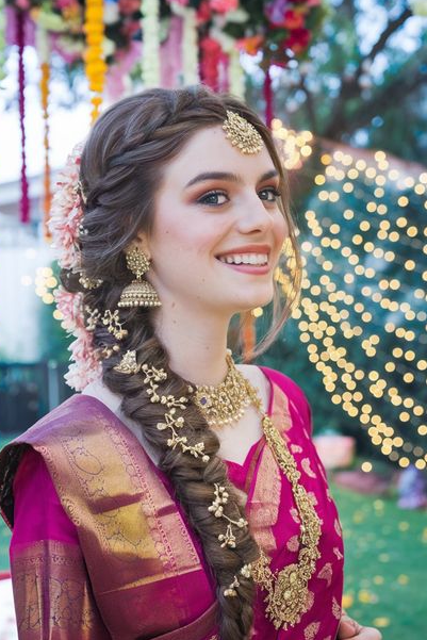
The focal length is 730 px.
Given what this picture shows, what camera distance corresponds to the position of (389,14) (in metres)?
5.95

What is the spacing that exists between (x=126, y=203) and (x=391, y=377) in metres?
4.55

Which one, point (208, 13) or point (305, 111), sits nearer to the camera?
point (208, 13)

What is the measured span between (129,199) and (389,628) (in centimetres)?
371

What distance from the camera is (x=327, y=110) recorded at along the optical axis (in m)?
6.33

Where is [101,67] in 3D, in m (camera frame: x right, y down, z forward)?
(-0.42, -0.95, 2.76)

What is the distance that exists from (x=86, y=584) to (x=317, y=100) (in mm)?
5730

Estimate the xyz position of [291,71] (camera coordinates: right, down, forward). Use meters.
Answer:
(0.64, -2.06, 6.14)

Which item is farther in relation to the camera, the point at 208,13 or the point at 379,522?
the point at 379,522

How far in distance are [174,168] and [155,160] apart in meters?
0.04

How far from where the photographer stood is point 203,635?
130 cm

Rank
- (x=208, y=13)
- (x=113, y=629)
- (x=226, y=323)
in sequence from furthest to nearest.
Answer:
1. (x=208, y=13)
2. (x=226, y=323)
3. (x=113, y=629)

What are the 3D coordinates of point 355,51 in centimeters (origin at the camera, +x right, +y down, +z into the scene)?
(116, -221, 610)

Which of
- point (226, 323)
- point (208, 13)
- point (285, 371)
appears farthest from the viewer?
point (285, 371)

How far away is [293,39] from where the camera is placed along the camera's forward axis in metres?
3.17

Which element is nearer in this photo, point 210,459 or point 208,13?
point 210,459

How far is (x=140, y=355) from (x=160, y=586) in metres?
0.46

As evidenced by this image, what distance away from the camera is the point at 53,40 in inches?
125

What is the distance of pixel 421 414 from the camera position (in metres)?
5.52

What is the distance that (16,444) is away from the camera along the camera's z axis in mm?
1325

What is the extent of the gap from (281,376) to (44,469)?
0.84 meters

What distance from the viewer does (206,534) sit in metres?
1.36

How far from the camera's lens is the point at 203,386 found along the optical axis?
5.22 feet
